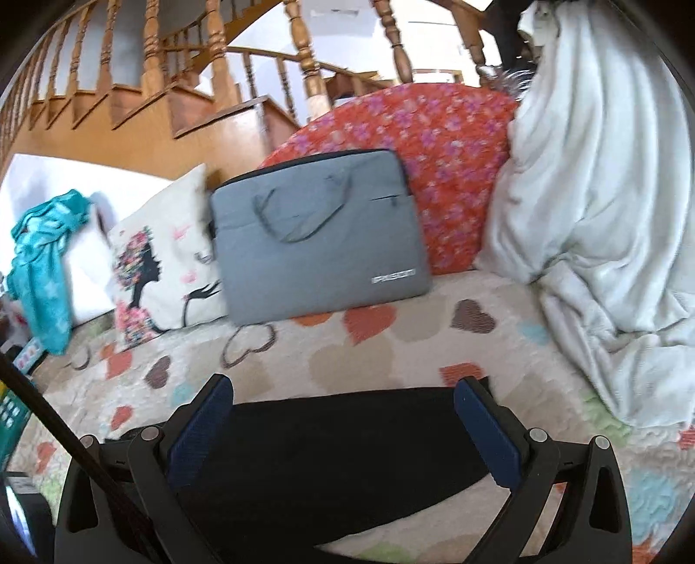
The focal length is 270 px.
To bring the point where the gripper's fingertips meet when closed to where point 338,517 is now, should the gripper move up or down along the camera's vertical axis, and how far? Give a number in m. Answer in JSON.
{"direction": "down", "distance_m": 0.156}

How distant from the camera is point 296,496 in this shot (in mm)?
195

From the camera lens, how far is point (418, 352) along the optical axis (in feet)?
1.151

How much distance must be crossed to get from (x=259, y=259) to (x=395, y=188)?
0.932 ft

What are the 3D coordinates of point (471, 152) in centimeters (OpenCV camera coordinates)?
(26.0, -30.1, 45.0)

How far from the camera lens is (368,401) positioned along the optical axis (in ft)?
0.932

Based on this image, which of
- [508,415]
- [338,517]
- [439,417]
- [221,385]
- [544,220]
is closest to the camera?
[508,415]

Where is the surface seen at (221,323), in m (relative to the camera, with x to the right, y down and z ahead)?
(-0.255, 0.054, 0.512)

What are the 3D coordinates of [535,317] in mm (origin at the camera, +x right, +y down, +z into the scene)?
(304, 31, 348)

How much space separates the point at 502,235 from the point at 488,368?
0.272 meters

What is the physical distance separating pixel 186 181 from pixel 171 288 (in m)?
0.253

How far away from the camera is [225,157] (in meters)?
0.571

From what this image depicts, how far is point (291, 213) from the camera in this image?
18.09 inches

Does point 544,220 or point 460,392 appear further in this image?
point 544,220

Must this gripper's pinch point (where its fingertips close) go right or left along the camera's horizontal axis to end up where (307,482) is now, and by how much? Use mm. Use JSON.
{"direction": "left", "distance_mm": 37}

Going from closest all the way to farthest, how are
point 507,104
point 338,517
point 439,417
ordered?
point 338,517 < point 439,417 < point 507,104

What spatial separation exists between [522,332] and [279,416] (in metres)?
0.354

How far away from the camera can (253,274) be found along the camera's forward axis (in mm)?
477

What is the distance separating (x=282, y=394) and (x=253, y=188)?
36.2 centimetres

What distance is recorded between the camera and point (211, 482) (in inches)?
8.22

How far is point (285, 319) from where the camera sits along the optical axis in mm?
481

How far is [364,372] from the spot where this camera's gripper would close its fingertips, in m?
0.221

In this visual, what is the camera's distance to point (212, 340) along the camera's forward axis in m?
0.469

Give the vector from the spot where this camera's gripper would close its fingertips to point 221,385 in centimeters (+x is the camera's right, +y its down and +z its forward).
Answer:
(-5.2, 0.0, -3.1)

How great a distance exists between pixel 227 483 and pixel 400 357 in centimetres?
26.7

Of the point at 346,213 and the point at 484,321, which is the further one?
the point at 346,213

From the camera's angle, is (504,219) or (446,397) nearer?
(446,397)
